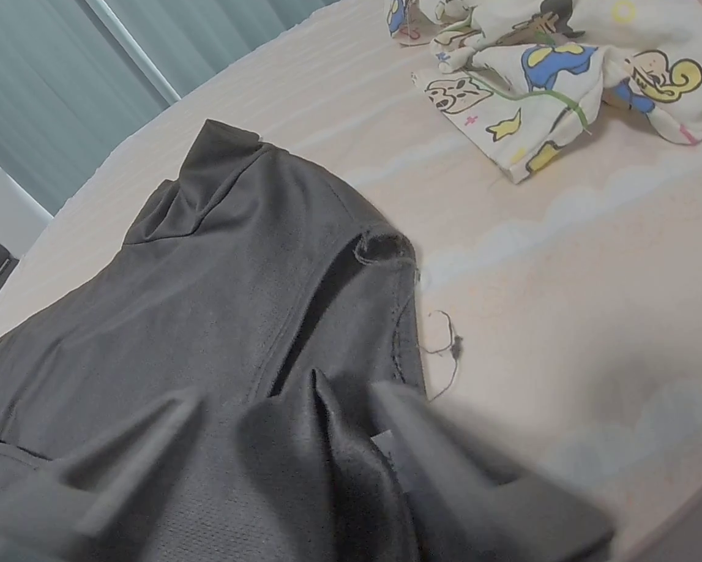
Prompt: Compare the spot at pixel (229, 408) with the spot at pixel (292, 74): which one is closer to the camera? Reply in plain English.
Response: The spot at pixel (229, 408) and the spot at pixel (292, 74) differ in depth, and the closer of them is the spot at pixel (229, 408).

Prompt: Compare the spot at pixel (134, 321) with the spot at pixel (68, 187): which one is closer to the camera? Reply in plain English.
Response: The spot at pixel (134, 321) and the spot at pixel (68, 187) differ in depth, and the closer of them is the spot at pixel (134, 321).

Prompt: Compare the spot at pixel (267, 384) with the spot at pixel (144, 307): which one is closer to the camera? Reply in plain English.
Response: The spot at pixel (267, 384) and the spot at pixel (144, 307) differ in depth, and the closer of them is the spot at pixel (267, 384).

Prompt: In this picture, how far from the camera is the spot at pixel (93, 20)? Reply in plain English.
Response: The spot at pixel (93, 20) appears at a camera distance of 33 inches.

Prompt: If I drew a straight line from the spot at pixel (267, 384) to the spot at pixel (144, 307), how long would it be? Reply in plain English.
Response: The spot at pixel (267, 384) and the spot at pixel (144, 307) sit about 5 inches from each other.

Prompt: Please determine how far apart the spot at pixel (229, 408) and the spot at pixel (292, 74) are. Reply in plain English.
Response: Straight-line distance, the spot at pixel (229, 408) to the spot at pixel (292, 74): 18 inches.

